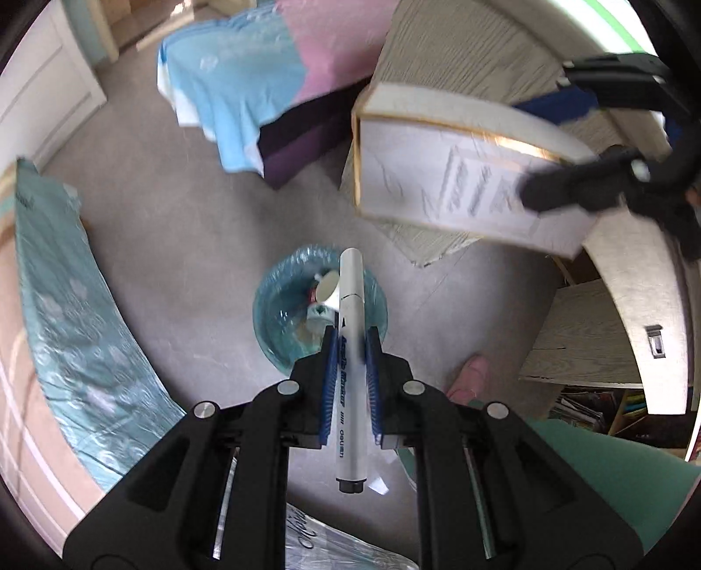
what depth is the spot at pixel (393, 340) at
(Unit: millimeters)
705 millimeters
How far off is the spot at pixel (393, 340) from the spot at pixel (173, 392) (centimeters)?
64.3 centimeters
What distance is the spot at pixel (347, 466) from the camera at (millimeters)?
89 millimeters
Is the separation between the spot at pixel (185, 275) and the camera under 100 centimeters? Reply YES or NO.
YES
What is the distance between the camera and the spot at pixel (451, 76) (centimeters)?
25.0 centimeters
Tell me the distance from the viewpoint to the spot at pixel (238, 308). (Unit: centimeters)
66.1 centimeters
